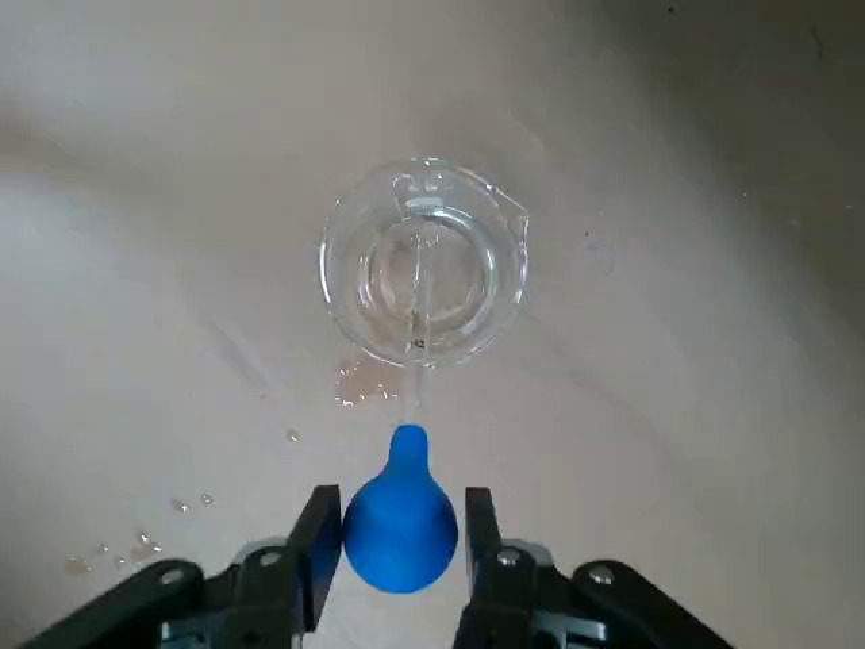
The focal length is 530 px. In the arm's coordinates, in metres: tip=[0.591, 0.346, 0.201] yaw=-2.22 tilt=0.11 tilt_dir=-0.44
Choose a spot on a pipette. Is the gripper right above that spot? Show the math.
Pipette: at (402, 507)
Where the gripper would land: (405, 510)
Error right in the image ~ 0.000 m
Error up in the image ~ 0.003 m
Image right, in the arm's axes = (cos(yaw), sin(yaw)) = (cos(-2.22), sin(-2.22)) = (-0.605, -0.797)
Image up, in the arm's axes = (-sin(yaw), cos(yaw)) = (0.797, -0.605)
Move = error right * image right + error up * image up = 0.000 * (-0.605, -0.797) + 0.003 * (0.797, -0.605) = (0.002, -0.002) m
Target = tip + move = (0.591, 0.346) + (0.002, -0.002) = (0.593, 0.344) m
Distance to move = sqrt(0.002**2 + (-0.002)**2) = 0.003 m
Lined up (within 0.02 m)? 0.003 < 0.02, so yes
